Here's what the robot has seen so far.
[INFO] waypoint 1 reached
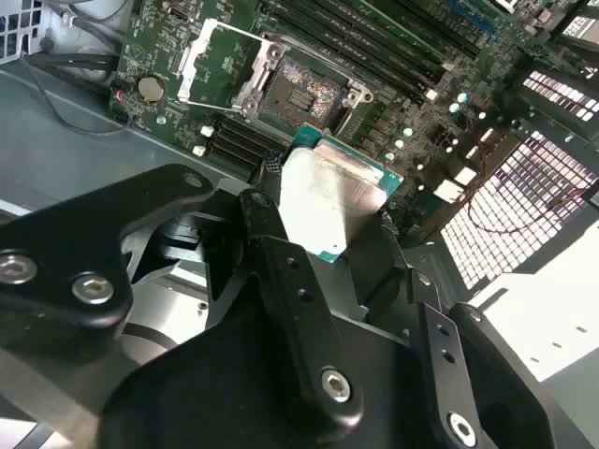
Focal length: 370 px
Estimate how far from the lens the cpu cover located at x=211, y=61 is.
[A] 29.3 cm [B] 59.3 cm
A
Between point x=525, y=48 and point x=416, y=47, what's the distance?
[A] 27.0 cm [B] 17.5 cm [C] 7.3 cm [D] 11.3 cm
C
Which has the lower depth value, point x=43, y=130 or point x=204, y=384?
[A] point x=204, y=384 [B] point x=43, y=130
A
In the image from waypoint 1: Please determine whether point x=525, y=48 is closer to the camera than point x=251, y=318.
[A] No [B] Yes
A
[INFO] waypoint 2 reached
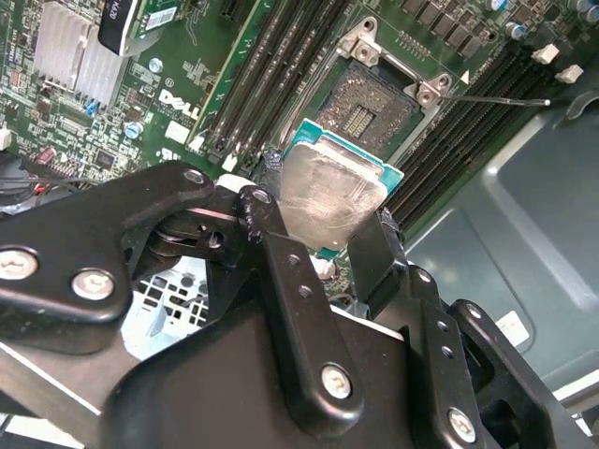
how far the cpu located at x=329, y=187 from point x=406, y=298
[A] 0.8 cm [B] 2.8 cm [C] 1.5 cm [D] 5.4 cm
D
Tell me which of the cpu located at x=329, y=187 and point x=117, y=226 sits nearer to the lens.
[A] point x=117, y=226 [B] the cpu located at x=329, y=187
A
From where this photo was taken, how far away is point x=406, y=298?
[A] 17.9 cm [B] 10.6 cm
B
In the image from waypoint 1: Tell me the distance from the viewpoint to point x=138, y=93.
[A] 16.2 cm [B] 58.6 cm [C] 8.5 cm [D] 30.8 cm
D
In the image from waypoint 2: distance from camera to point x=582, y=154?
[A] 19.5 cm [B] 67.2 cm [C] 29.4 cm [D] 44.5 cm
A
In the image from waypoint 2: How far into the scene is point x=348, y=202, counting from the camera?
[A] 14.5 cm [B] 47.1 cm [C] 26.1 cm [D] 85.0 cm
A
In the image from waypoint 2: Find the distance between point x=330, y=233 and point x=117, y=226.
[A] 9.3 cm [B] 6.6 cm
A
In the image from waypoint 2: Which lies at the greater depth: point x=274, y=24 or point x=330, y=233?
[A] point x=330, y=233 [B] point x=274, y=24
B
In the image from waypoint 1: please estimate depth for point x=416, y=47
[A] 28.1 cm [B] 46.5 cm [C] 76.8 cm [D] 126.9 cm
A
